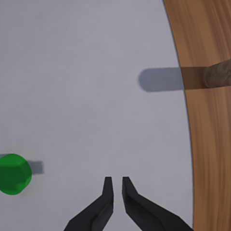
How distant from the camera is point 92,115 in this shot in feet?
0.56

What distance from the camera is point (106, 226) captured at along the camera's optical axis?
18.0cm

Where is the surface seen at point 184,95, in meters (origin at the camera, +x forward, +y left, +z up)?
(0.175, -0.064, 0.018)

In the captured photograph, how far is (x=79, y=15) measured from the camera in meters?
0.17

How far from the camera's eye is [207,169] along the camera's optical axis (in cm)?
17.9

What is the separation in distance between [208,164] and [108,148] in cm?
10.3

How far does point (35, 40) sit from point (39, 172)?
126 millimetres

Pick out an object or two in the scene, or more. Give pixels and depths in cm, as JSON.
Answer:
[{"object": "cylinder", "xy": [227, 73], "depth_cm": 12.9}, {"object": "cap", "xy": [11, 173], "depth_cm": 15.5}]

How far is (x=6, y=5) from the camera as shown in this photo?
0.530 feet

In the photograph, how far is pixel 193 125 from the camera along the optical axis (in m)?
0.17

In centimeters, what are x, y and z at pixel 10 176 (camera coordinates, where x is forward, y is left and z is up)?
(15.5, 9.5, -5.7)

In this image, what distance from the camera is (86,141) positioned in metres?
0.17

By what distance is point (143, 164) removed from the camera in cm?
17.7
